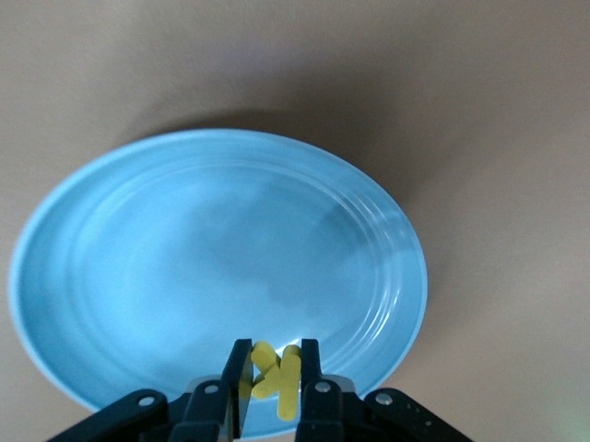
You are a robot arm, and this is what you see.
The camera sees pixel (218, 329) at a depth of 7.9 in.
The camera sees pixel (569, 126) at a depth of 6.8 in.
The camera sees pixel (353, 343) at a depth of 8.3 in.
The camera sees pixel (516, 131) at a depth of 6.7 in.
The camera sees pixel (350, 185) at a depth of 6.0 in.
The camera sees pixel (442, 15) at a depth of 5.6 in.
